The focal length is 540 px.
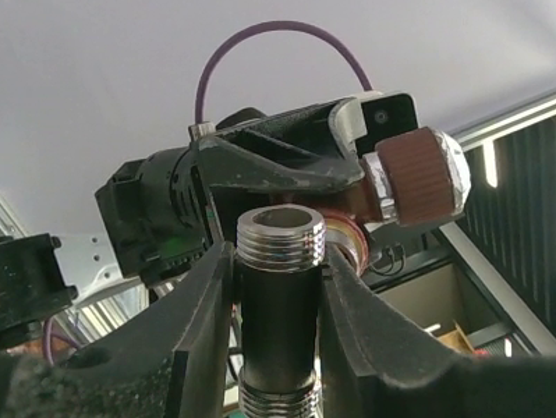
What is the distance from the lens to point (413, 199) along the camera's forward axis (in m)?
0.210

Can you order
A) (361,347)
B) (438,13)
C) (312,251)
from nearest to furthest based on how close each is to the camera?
(361,347) → (312,251) → (438,13)

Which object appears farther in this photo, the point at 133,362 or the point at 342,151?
the point at 342,151

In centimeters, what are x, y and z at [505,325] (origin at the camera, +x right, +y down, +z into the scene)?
(188.6, 96.2, 449.5)

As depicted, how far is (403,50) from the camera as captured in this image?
77.6cm

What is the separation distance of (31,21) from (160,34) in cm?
15.4

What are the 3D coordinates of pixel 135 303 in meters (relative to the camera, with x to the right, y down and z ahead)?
(-0.302, 0.199, 1.169)

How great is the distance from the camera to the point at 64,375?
4.2cm

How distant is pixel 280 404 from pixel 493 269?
5023 millimetres

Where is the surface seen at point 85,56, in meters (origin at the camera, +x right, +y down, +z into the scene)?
(-0.246, -0.195, 0.685)

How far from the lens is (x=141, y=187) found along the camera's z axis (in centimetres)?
35.1

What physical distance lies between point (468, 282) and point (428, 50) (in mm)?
4413

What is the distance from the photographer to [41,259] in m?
0.453

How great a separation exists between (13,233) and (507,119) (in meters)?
0.776

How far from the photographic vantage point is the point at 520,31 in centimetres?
79.7

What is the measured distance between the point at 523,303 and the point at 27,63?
15.002 feet

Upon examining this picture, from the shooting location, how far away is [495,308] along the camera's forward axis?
14.984ft

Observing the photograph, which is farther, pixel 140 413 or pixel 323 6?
pixel 323 6

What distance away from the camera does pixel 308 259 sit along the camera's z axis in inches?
4.62

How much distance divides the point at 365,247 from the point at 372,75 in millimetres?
636

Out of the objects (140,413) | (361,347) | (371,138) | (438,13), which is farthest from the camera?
(438,13)

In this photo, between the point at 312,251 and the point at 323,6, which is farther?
the point at 323,6

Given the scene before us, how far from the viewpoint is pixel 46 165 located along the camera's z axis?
2.503ft
